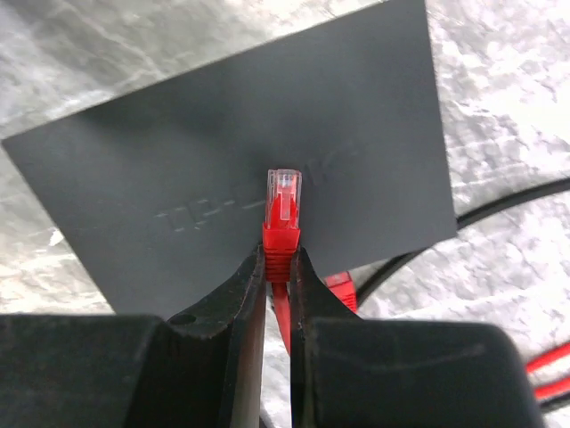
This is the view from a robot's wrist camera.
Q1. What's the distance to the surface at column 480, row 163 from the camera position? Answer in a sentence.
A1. I'd say 16.7 cm.

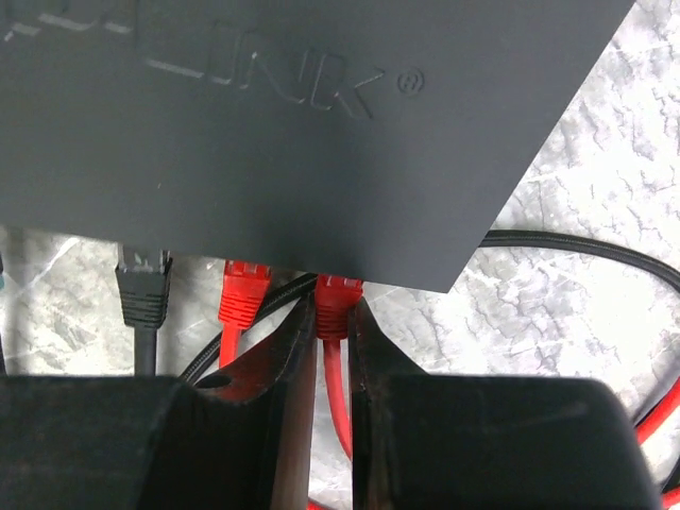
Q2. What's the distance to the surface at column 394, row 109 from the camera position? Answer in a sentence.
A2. I'd say 8.8 cm.

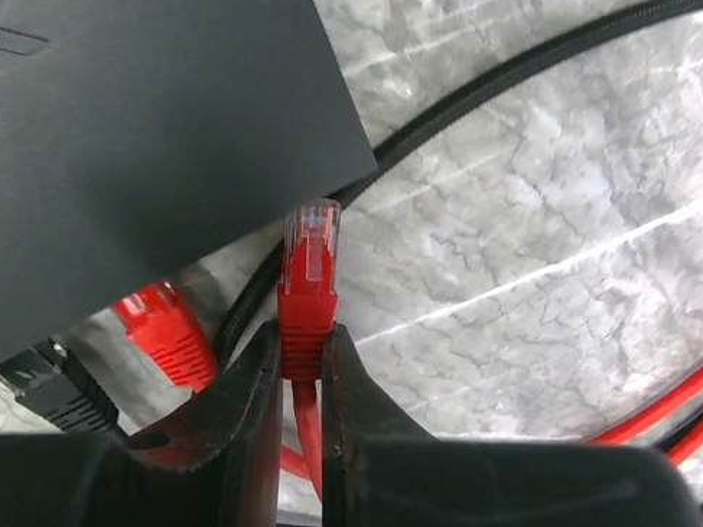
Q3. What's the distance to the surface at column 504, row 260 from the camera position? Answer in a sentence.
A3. I'd say 16.5 cm.

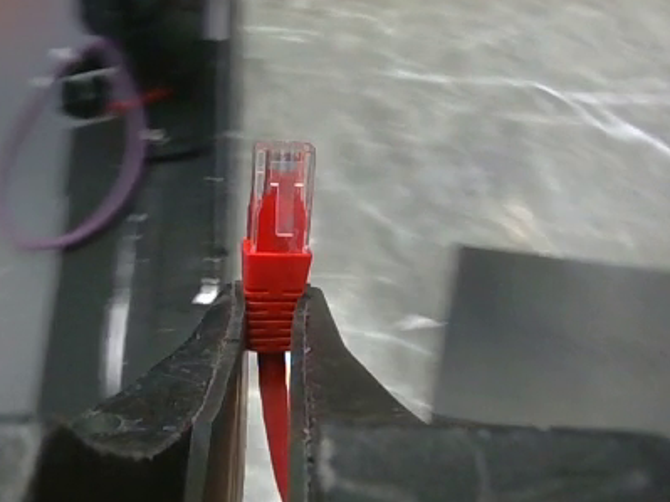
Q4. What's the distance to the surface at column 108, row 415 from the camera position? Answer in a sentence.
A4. I'd say 7.8 cm.

